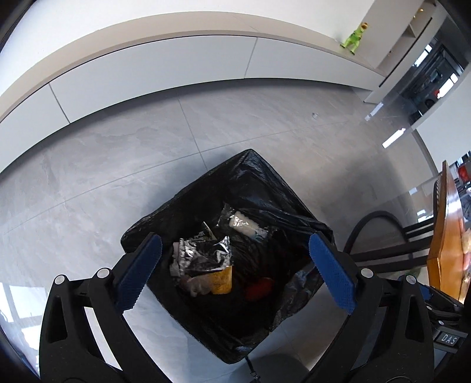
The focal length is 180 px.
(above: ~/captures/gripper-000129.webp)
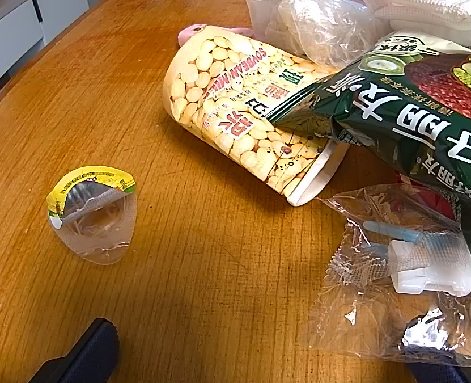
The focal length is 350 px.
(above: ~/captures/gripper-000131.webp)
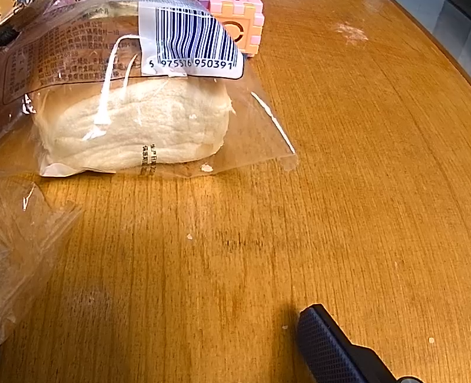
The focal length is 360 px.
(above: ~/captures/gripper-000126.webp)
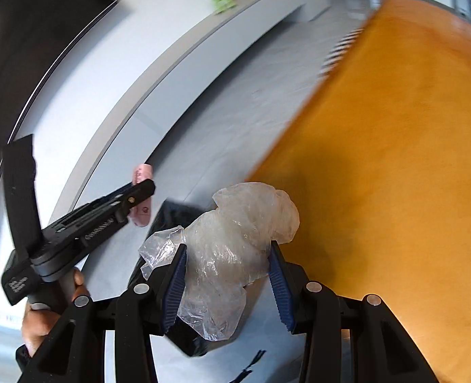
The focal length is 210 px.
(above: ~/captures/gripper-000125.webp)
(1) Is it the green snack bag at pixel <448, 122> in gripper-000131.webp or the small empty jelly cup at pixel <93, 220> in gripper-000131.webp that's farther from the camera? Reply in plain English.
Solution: I'd go with the small empty jelly cup.
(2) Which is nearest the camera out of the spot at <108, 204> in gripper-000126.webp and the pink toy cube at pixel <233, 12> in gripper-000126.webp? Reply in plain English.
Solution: Pretty sure it's the spot at <108, 204> in gripper-000126.webp.
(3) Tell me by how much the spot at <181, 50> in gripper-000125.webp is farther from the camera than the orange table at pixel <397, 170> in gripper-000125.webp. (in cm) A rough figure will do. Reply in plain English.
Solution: Depth difference is 63 cm.
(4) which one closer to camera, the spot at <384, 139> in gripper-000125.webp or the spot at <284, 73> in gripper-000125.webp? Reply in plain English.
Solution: That's the spot at <384, 139> in gripper-000125.webp.
